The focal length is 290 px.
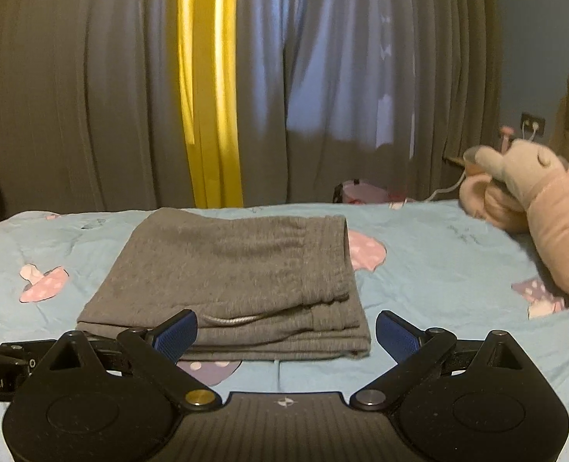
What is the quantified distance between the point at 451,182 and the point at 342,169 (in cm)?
55.6

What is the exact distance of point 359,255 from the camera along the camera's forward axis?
441mm

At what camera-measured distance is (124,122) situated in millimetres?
1033

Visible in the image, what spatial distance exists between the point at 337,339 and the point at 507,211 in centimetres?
48.5

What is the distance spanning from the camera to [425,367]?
0.065 metres

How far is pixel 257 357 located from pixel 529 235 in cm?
60.3

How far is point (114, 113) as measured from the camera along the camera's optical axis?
1.007 metres

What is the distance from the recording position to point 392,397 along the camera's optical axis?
5.4cm

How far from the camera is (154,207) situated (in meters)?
1.202

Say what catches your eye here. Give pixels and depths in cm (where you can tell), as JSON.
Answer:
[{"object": "pink plush toy", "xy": [534, 215]}, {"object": "yellow strip", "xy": [208, 110], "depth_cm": 110.4}]

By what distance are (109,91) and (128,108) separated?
132mm

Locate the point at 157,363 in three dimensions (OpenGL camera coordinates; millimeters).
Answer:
(-35, -36, -66)

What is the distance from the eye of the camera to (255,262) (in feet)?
1.139

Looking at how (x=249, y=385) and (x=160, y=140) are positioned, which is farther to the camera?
(x=160, y=140)

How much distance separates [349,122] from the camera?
1218 millimetres

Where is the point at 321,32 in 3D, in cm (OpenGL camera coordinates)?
(15.2, 84.0, -99.5)

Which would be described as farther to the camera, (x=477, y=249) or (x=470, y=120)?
(x=470, y=120)
